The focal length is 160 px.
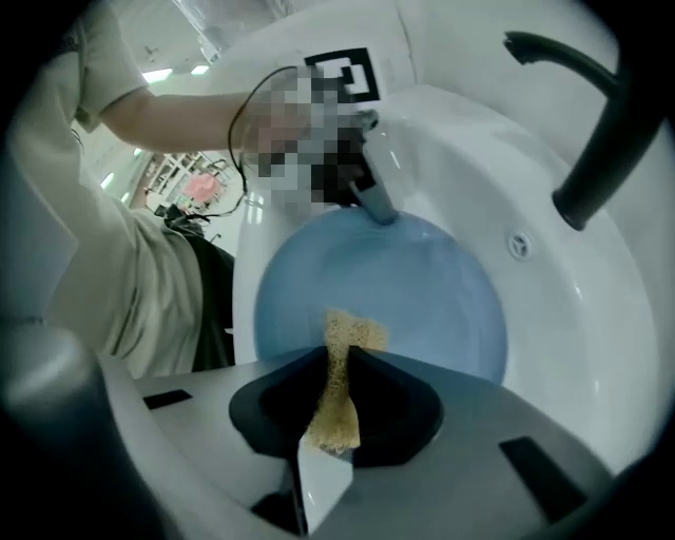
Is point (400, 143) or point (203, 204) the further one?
point (203, 204)

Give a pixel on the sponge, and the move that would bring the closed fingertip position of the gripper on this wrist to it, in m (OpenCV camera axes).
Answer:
(353,332), offset (0.018, -0.005, 0.012)

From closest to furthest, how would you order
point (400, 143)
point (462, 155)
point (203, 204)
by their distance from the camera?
1. point (462, 155)
2. point (400, 143)
3. point (203, 204)

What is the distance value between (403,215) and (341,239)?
0.089 metres

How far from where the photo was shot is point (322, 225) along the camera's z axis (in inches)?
6.66

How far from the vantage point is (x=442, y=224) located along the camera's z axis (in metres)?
0.211

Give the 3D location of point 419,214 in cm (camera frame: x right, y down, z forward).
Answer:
(12.9, -9.1, 23.3)

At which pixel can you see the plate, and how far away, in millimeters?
(422, 285), 176 millimeters

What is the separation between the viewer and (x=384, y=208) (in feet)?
0.546

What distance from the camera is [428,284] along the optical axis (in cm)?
17.6

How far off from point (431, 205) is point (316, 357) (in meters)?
0.264

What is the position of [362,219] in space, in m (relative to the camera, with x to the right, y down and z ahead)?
(0.027, -0.059, 0.179)

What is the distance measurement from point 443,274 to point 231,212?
158.7 cm

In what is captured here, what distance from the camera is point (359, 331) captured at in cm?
12.0

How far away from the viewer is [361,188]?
0.147m

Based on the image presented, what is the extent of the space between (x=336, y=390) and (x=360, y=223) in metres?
0.165

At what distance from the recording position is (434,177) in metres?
0.200

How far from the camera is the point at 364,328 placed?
122 millimetres

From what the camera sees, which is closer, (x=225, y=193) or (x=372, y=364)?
(x=372, y=364)
